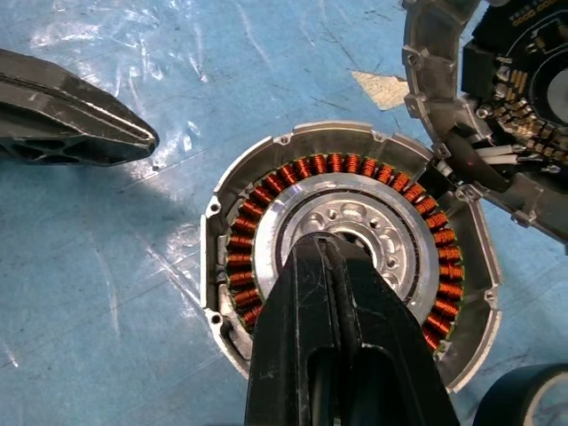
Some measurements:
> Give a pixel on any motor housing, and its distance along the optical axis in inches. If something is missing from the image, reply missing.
x=232, y=265, 4.4 inches
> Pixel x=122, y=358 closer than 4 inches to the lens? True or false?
False
